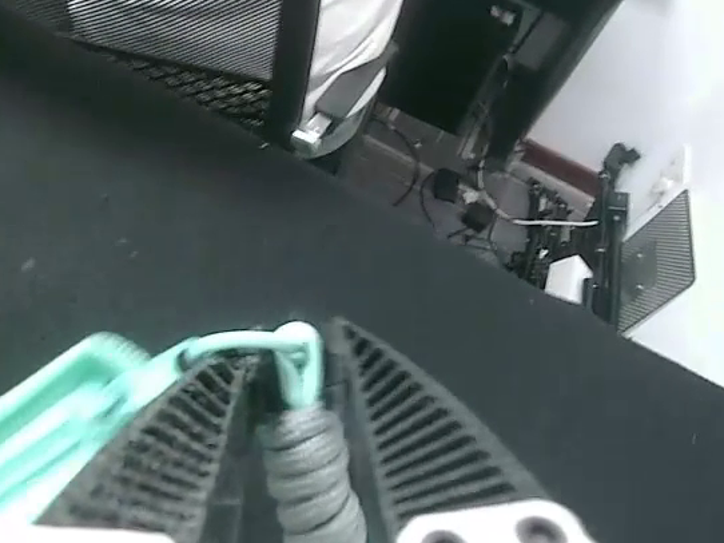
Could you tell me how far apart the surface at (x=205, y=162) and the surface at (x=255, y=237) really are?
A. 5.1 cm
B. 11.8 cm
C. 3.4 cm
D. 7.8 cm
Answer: D. 7.8 cm
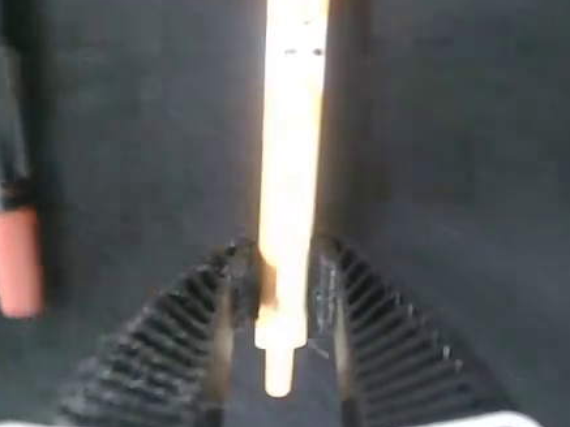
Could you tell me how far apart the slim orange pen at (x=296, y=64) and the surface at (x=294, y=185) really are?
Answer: 2.4 cm
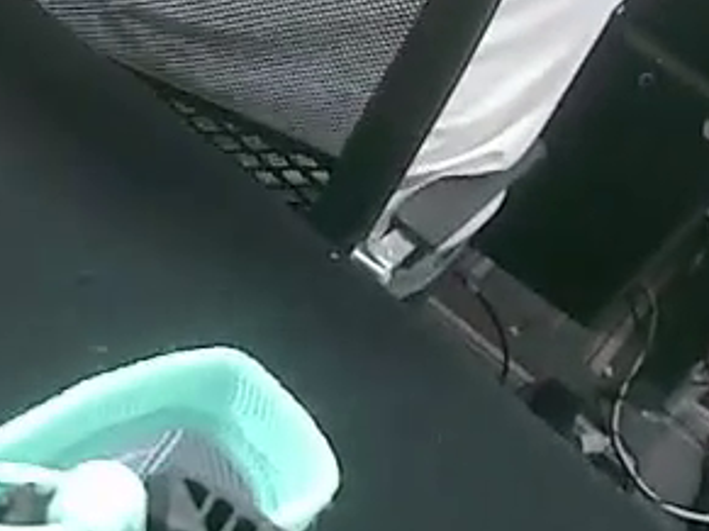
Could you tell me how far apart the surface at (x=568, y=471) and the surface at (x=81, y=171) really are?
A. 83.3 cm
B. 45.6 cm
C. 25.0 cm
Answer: C. 25.0 cm
